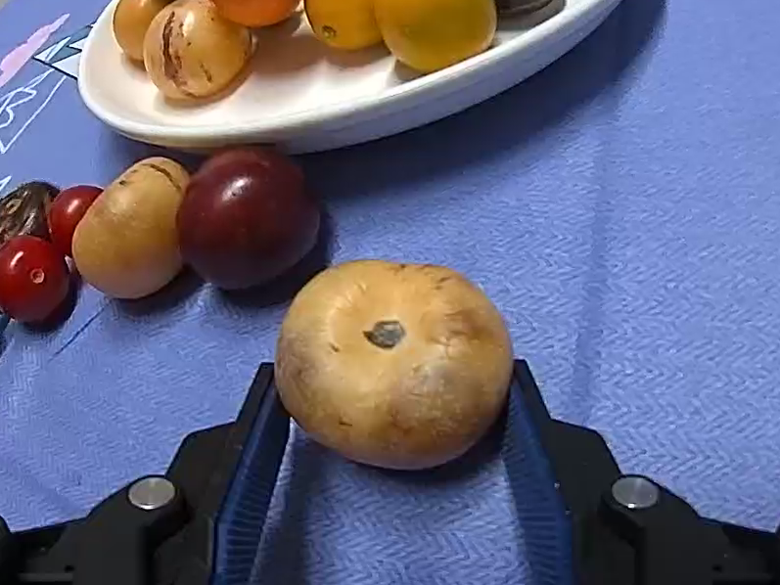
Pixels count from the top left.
How wide should I open the fingers to get around the pale yellow-brown fruit seen at 390,357?
1. 0.031 m 2. 0.022 m 3. 0.044 m 4. 0.062 m
3. 0.044 m
Which sits in front relative to the camera, the red fruit seen at 26,273 or the pale yellow-brown fruit seen at 390,357?
1. the red fruit 2. the pale yellow-brown fruit
2. the pale yellow-brown fruit
